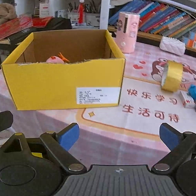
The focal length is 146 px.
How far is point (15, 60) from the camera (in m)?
0.249
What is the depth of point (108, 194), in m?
0.042
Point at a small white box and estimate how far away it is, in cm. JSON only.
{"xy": [186, 99], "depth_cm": 35.1}
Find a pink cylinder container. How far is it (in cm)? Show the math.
Pixel: (127, 31)
Opposite edges: (116, 31), (137, 34)
Size in the image = √((137 − 116)² + (34 − 31)²) = 21 px
Physical size ≈ 8.0 cm
Distance from the camera = focal length × physical size ÷ size in the image = 146 × 8.0 ÷ 21 = 55.6 cm
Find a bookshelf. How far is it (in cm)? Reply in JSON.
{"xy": [182, 19], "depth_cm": 66.8}
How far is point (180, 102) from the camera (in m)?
0.363
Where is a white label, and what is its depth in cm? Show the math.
Pixel: (98, 95)
Opposite edges: (76, 95), (119, 95)
Size in the image = 119 − 76 = 43 px
Physical size ≈ 8.8 cm
Distance from the camera = focal length × physical size ÷ size in the image = 146 × 8.8 ÷ 43 = 29.9 cm
